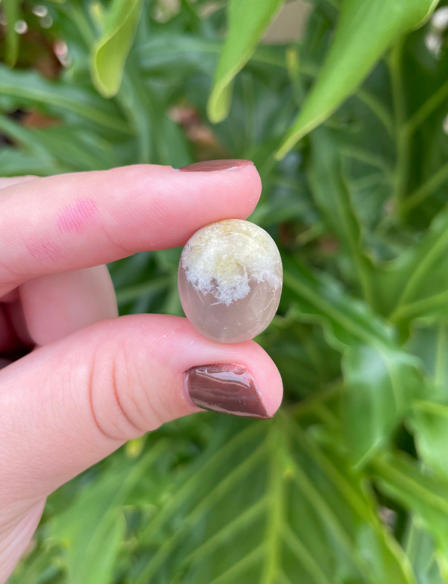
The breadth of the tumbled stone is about 1.8 cm.
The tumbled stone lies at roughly 8.9 cm from the camera.
